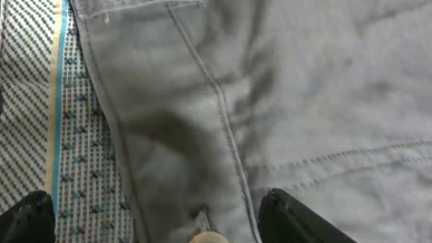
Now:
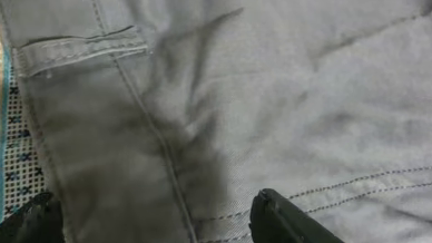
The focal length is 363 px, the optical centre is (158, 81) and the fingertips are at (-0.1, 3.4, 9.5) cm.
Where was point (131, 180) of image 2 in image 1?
[188, 126]
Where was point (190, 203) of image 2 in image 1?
[244, 152]
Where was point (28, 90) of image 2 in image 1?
[87, 31]
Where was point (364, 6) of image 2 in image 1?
out of view
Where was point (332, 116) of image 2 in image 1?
[374, 84]
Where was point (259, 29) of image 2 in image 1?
out of view
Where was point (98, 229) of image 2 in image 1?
[155, 170]
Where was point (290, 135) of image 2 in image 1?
[338, 96]
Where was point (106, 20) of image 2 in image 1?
out of view
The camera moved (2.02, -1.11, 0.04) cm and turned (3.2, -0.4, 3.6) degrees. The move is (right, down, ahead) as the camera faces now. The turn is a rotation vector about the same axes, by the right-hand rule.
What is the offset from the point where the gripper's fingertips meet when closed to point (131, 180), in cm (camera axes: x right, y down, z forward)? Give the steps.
Same point in image 1: (188, 126)
Lens distortion: small
Without the rotation = (188, 126) rotated by (-3.2, 0.4, -3.6) degrees = (194, 145)
Parallax in x = 194 - 131 = 63 px
Pixels from centre = 194 - 158 = 36 px
Depth = (focal length * move right - pixels from centre * move ahead) / parallax = (363 * 2.02 - 36 * 0.04) / 63 = (733.26 - 1.44) / 63 = 731.82 / 63 = 11.6 cm
Right of the camera = (x - centre x) * depth / focal length = (131 - 158) * 11.6 / 363 = -0.9 cm
Down from the camera = (y - centre y) * depth / focal length = (180 - 81) * 11.6 / 363 = 3.2 cm
From the fingertips = (right, down, depth) - fingertips = (-0.9, 3.2, 11.6) - (-0.1, 3.4, 9.5) = (-0.8, -0.2, 2.1) cm
Between the fingers? no
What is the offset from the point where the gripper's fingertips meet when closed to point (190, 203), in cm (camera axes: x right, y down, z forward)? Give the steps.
Same point in image 1: (244, 152)
Lens distortion: small
Without the rotation = (244, 152) rotated by (-3.2, 0.4, -3.6) degrees = (253, 168)
Parallax in x = 253 - 190 = 63 px
Pixels from centre = 253 - 158 = 95 px
Depth = (focal length * move right - pixels from centre * move ahead) / parallax = (363 * 2.02 - 95 * 0.04) / 63 = (733.26 - 3.8) / 63 = 729.46 / 63 = 11.6 cm
Right of the camera = (x - centre x) * depth / focal length = (190 - 158) * 11.6 / 363 = 1.0 cm
Down from the camera = (y - centre y) * depth / focal length = (203 - 81) * 11.6 / 363 = 3.9 cm
From the fingertips = (right, down, depth) - fingertips = (1.0, 3.9, 11.6) - (-0.1, 3.4, 9.5) = (1.1, 0.5, 2.1) cm
Between the fingers? no
